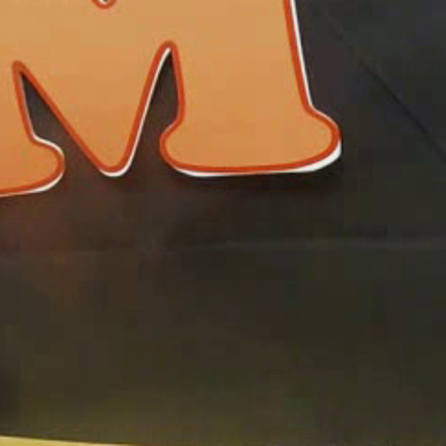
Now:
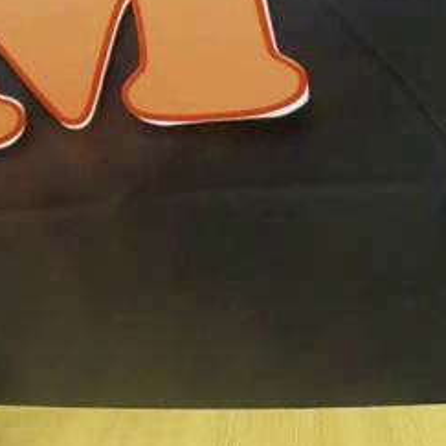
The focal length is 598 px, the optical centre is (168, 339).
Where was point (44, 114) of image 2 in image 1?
[83, 160]
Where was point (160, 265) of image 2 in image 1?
[191, 308]
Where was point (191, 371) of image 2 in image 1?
[216, 412]
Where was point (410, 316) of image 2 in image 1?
[431, 364]
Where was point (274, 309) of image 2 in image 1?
[299, 354]
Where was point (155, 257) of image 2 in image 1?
[186, 301]
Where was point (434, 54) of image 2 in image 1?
out of view
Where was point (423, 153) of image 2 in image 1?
out of view
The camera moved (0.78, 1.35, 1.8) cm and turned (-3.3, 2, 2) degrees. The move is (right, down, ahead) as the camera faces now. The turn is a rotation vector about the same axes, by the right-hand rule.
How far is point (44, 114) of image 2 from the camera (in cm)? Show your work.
Match in image 1: (83, 160)
Lens distortion: too large to triangulate
Depth ~ 50.9 cm
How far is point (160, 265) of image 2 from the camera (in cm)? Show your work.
Match in image 1: (191, 308)
Lens distortion: too large to triangulate
Depth ~ 60.4 cm
